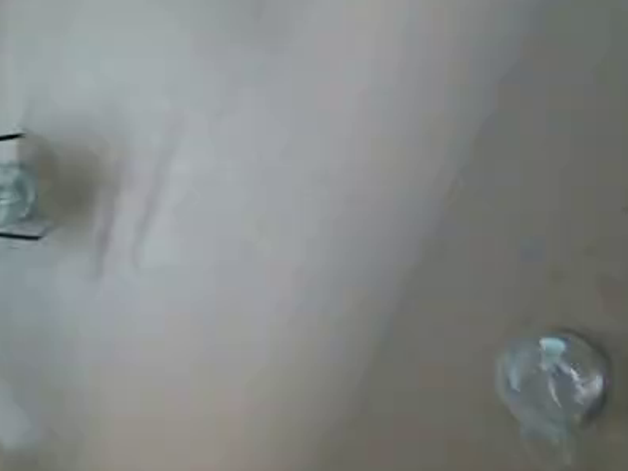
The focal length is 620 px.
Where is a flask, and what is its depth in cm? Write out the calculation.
Pixel: (551, 378)
Edges: (522, 433), (578, 335)
Apparent size = sqrt((578 - 522)^2 + (433 - 335)^2) = 113 px
Physical size: about 9.9 cm
Depth = focal length * physical size / apparent size = 620 * 9.9 / 113 = 54.3 cm
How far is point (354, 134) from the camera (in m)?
0.54
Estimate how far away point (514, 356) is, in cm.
52.8
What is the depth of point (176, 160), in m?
0.60
